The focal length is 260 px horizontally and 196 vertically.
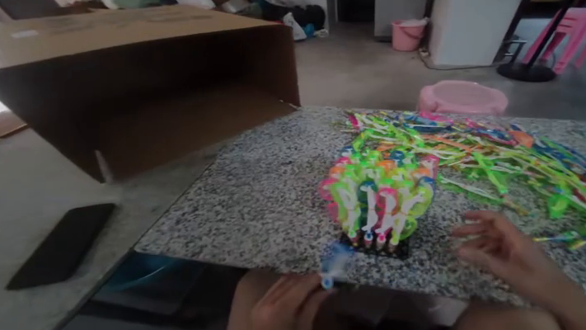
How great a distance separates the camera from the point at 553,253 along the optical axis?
1.250 ft

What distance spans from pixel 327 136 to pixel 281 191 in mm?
240

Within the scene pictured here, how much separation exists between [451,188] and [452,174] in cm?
4.8

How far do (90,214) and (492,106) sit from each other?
120.2 cm

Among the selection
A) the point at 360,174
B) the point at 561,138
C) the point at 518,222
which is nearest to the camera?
the point at 360,174

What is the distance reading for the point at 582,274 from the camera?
35.4 cm

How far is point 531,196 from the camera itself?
0.461 metres

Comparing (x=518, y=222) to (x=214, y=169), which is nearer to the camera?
(x=518, y=222)

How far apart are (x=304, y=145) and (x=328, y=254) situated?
0.346 m

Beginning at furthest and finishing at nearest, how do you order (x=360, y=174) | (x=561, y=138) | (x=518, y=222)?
(x=561, y=138) → (x=518, y=222) → (x=360, y=174)

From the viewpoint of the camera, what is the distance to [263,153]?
690mm

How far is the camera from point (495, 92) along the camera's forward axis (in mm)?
859

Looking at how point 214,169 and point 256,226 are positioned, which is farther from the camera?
point 214,169

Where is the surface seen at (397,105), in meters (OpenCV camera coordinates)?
(0.668, -0.506, 1.552)

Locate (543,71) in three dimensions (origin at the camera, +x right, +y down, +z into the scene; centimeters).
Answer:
(215.5, -105.8, 175.1)

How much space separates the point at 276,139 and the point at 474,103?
0.758 meters

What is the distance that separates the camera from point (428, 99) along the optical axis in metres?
0.911

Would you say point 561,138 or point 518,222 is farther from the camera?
point 561,138

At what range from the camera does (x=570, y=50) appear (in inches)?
61.23

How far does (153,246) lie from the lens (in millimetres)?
545

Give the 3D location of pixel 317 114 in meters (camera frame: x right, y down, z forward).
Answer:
(0.076, -0.208, 0.791)

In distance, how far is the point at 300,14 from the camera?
2.841m

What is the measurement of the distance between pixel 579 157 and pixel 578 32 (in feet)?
6.994
